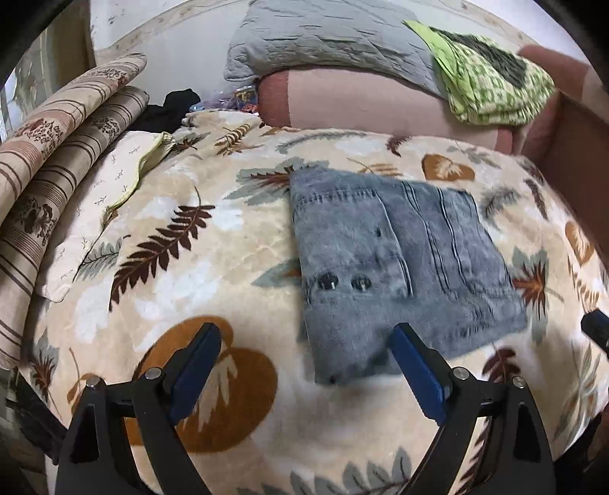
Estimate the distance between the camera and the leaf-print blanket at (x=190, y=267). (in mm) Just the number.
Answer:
239
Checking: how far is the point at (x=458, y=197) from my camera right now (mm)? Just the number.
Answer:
241
